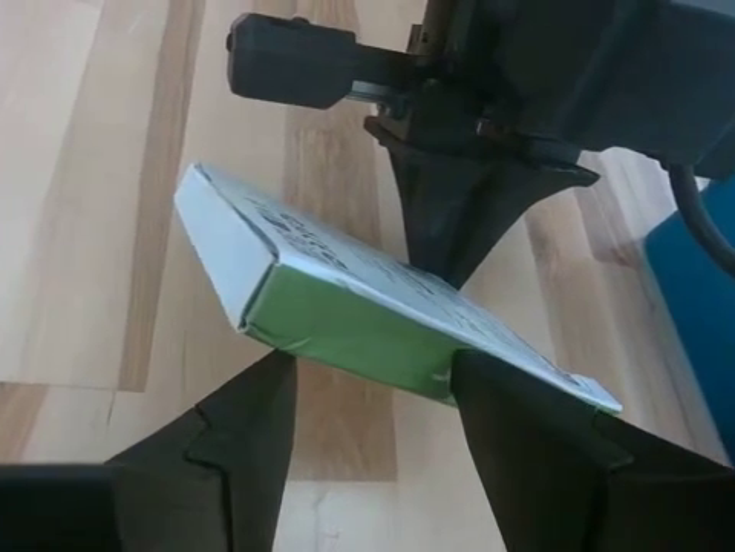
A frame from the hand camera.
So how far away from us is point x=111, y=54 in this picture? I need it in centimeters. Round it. about 19 cm
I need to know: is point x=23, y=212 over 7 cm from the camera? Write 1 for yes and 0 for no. 1
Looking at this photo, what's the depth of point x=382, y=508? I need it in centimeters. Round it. about 16 cm
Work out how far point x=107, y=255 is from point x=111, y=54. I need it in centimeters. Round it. about 9 cm
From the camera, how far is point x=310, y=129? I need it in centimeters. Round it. about 23 cm
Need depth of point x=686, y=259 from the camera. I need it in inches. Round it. about 11 in
